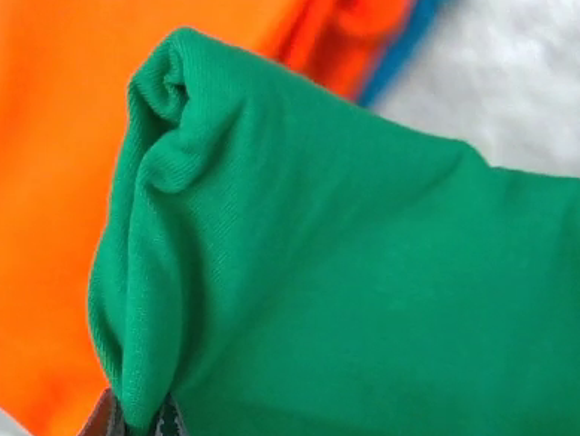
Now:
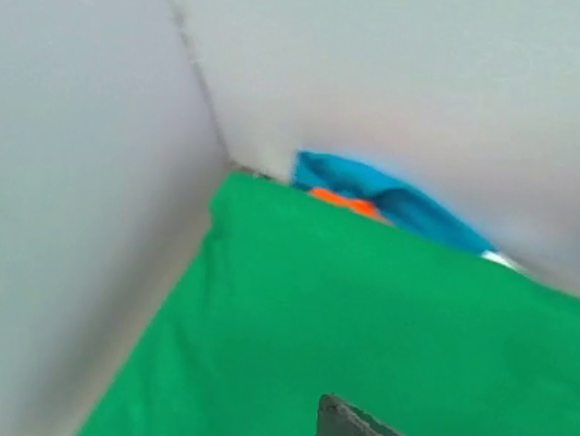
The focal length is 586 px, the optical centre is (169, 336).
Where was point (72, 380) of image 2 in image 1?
out of view
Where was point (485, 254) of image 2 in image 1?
out of view
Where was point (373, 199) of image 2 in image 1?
out of view
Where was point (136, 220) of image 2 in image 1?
out of view
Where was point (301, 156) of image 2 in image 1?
out of view
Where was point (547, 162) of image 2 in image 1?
out of view
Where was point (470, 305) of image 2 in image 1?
out of view
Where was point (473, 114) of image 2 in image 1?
out of view
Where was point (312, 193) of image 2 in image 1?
out of view
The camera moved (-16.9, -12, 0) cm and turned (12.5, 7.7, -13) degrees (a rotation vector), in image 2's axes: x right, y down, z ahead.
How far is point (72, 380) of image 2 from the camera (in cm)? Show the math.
In image 1: out of view, so can't triangulate
Depth ≈ 31.2 cm
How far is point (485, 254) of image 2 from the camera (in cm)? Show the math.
In image 1: out of view, so can't triangulate
Depth ≈ 26.7 cm
